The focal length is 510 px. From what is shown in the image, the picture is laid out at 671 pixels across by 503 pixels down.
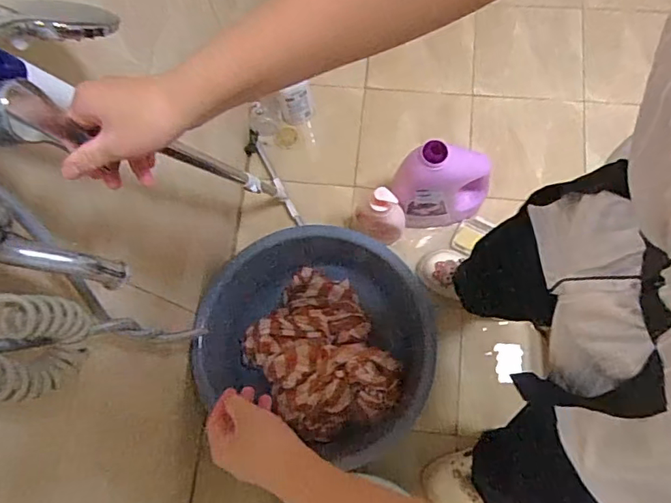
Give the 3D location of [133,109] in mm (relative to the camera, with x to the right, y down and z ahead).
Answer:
(-141, -99, 354)

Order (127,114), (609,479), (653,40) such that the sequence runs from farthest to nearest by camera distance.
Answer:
(653,40), (609,479), (127,114)

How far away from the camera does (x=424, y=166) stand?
1.019 metres

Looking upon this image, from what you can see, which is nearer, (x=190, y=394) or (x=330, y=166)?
(x=190, y=394)

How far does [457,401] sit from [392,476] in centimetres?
22.7

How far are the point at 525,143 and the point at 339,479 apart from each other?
4.046ft

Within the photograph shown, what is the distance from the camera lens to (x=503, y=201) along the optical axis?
4.143 ft

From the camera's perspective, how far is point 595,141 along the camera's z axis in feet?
4.447

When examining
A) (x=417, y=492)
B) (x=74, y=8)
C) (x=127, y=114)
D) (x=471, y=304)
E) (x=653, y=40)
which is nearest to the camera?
(x=127, y=114)

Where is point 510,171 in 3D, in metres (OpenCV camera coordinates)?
(0.480, -0.220, 1.391)

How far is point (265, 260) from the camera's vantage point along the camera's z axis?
3.869 feet

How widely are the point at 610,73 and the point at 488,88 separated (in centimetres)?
31.5

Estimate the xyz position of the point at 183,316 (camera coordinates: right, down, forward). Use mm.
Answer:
(-322, 139, 1077)

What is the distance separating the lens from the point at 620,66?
4.371 ft

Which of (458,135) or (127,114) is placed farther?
(458,135)

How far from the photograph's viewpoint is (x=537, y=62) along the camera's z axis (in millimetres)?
1326

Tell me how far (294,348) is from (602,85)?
1.050 meters

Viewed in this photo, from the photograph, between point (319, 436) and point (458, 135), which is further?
point (458, 135)

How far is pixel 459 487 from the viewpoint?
1.057 meters

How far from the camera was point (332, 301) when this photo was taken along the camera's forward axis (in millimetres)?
1206

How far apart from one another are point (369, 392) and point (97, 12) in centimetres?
85.1

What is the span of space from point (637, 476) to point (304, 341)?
786 mm

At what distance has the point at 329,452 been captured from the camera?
1.126 m
